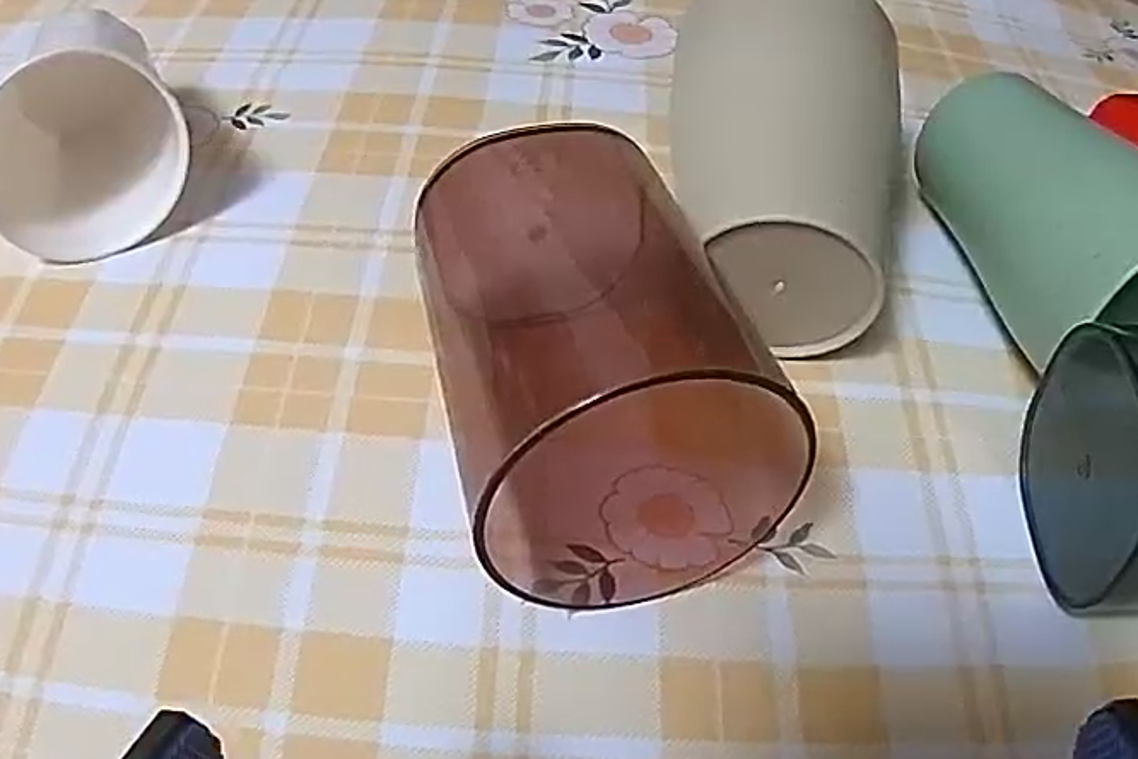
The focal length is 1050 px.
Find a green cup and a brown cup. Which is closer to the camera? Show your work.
Green cup: at (1072, 228), depth ≈ 25.6 cm
Brown cup: at (626, 428), depth ≈ 18.4 cm
Compare the depths: 18.4 < 25.6
Closer to the camera: brown cup
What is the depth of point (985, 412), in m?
0.281
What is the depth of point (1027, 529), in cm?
25.5
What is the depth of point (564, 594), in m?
0.225
